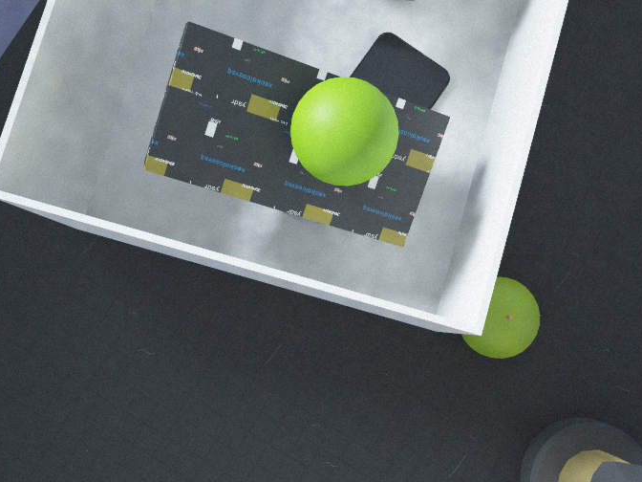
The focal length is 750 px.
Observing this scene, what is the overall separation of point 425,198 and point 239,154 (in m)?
0.18

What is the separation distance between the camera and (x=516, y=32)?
0.60 meters

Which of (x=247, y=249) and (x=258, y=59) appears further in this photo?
(x=247, y=249)

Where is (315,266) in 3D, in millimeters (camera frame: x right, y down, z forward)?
(-4, 20, 603)

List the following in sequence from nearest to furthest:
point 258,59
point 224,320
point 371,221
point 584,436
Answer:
point 258,59 < point 371,221 < point 584,436 < point 224,320

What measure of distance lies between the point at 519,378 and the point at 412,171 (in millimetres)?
201

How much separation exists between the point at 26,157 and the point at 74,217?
0.07 m

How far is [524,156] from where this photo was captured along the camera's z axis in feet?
1.45

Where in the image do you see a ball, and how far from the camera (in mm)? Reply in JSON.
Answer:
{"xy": [344, 131], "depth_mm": 433}

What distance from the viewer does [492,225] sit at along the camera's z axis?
0.47m

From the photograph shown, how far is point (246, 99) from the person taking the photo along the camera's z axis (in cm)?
48.2

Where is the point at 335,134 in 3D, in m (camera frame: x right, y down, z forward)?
(0.009, -0.061, 0.434)

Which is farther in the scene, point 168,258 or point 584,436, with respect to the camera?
point 168,258

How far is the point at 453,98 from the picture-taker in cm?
61.8

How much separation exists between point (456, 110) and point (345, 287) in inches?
6.78

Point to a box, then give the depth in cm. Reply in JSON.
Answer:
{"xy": [250, 139], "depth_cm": 48.8}

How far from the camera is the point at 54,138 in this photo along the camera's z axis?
1.666ft

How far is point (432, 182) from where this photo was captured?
61.0cm

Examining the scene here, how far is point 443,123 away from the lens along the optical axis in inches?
20.17
